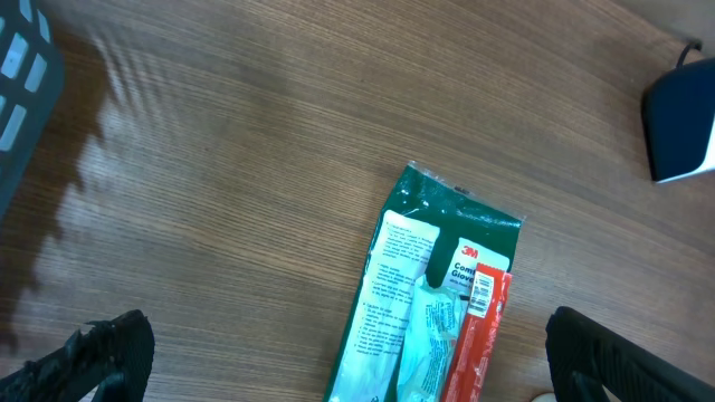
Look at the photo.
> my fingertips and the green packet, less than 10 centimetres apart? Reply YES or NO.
NO.
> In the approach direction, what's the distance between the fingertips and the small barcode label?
Approx. 15.1 centimetres.
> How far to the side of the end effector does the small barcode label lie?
9.6 centimetres to the right.
